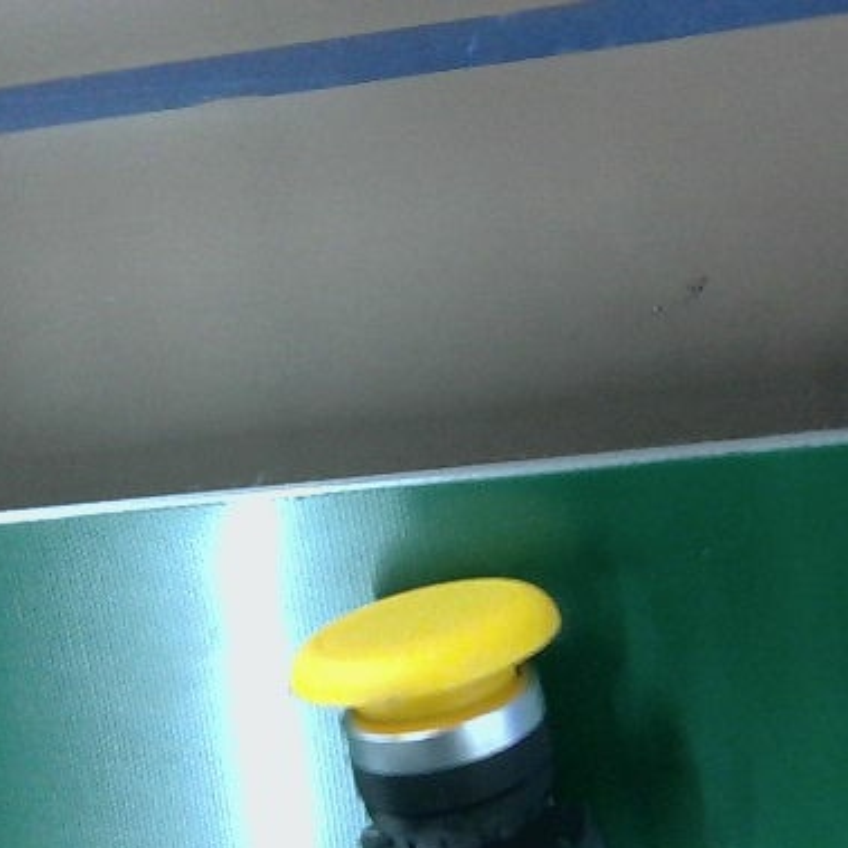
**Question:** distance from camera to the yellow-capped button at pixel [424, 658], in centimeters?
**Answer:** Approximately 14.0 cm

